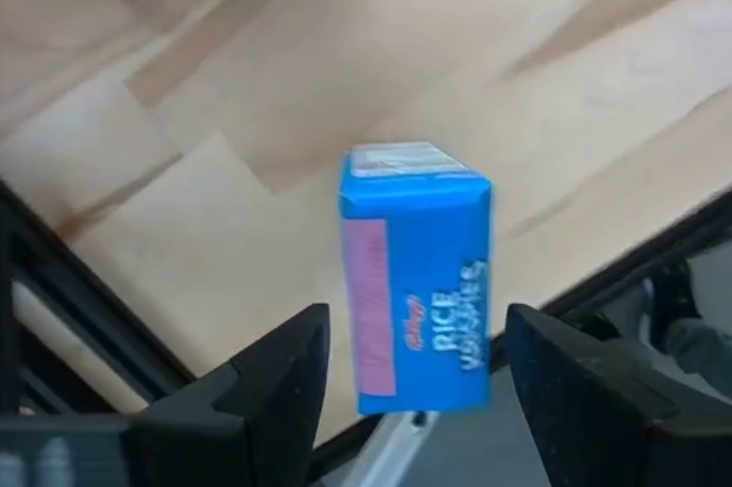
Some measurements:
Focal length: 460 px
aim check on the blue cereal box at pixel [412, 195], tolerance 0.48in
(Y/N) N
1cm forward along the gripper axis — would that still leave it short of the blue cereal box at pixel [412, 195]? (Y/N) Y
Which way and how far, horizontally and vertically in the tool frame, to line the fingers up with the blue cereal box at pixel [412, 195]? left 0.1in; up 1.1in
